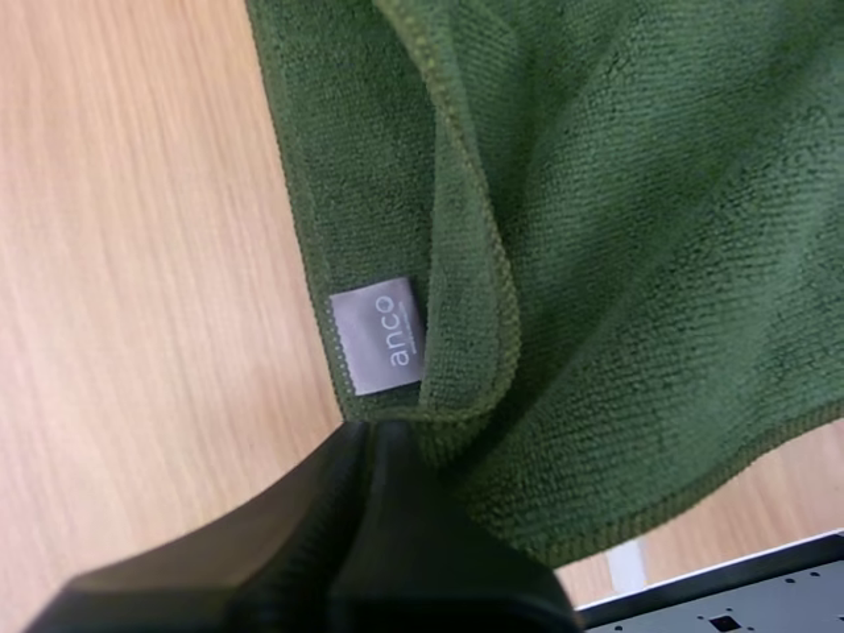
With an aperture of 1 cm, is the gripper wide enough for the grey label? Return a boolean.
False
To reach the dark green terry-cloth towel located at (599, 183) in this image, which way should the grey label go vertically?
Up.
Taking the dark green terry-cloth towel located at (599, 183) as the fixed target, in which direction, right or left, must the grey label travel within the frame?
Right.
